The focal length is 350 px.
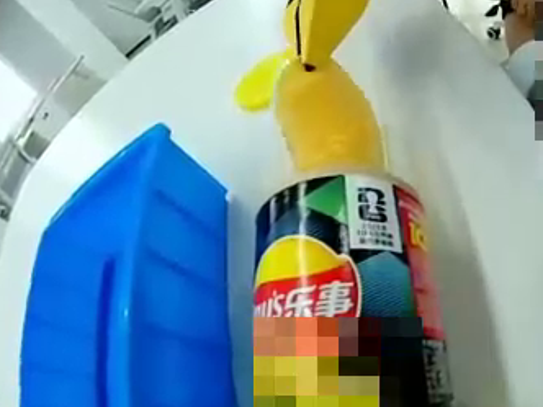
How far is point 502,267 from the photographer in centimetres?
12.1

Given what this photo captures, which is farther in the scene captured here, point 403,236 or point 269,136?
point 269,136

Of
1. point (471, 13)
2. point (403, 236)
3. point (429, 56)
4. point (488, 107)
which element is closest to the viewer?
point (403, 236)

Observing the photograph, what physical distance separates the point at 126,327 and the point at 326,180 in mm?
92

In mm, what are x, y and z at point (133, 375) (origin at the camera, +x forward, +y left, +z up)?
(110, 55, -59)

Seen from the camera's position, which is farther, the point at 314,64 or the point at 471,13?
the point at 471,13

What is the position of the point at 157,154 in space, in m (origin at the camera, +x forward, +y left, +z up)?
(0.178, 0.062, 0.027)

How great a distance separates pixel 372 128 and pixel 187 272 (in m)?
0.11

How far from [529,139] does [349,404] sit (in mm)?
160

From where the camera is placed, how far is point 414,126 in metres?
0.18

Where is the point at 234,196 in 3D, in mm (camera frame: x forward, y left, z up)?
(237, 25, 5)

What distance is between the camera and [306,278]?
95 mm

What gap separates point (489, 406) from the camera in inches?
3.78

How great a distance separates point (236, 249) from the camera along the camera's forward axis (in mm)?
211

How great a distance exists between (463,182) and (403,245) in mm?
80

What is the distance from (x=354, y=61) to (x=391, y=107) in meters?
0.07

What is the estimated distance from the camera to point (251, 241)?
207mm

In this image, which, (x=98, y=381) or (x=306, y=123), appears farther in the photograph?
(x=98, y=381)

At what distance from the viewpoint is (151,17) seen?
2.04 metres

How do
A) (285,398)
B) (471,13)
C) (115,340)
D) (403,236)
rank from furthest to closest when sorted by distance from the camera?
(471,13) → (115,340) → (403,236) → (285,398)

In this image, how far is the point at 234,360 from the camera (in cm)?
17.2

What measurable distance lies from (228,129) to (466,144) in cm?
19.0

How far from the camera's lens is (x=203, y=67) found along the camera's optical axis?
40.1 centimetres
